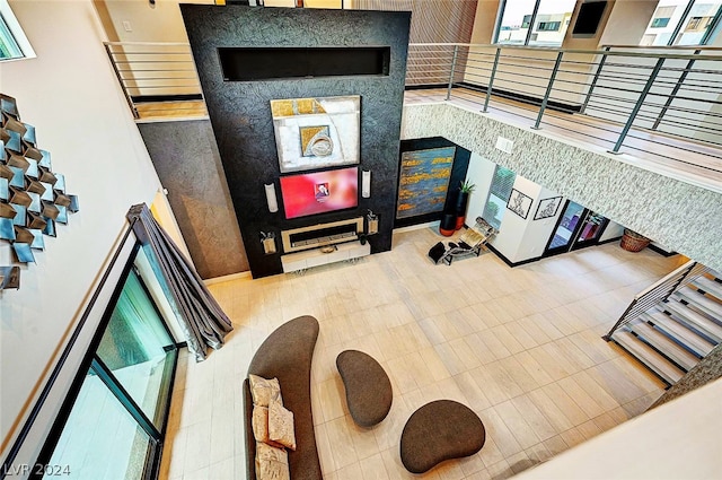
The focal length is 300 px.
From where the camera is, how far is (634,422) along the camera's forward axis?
54 cm

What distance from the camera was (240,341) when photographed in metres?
4.72

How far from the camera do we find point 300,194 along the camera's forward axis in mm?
5219

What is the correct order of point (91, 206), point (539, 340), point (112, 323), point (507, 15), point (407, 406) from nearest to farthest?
point (91, 206), point (112, 323), point (407, 406), point (539, 340), point (507, 15)

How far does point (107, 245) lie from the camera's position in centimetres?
266

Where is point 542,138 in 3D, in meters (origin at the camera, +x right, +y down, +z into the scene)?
(2.15, -1.21, 3.57)

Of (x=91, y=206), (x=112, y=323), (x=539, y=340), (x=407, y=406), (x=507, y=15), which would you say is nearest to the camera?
(x=91, y=206)

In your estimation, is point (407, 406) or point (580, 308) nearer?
point (407, 406)

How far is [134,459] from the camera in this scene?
314cm

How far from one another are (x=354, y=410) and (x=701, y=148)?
4.96 m

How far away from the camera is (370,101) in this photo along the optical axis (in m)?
4.75

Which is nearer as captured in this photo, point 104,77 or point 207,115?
point 104,77

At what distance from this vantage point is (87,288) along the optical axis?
227 cm

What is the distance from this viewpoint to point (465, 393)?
4078 millimetres

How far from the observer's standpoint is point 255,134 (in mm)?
4461

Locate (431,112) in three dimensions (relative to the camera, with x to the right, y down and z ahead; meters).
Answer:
(1.25, -2.27, 5.35)

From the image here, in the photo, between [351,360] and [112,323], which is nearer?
[112,323]

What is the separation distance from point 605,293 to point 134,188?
25.2ft

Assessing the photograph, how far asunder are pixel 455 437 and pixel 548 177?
10.5ft

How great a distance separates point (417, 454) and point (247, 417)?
1.86 meters

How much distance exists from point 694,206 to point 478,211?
457cm

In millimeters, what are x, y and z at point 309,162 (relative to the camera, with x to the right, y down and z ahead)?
(-838, -1270, 4910)

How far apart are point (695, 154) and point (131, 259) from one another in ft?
19.6
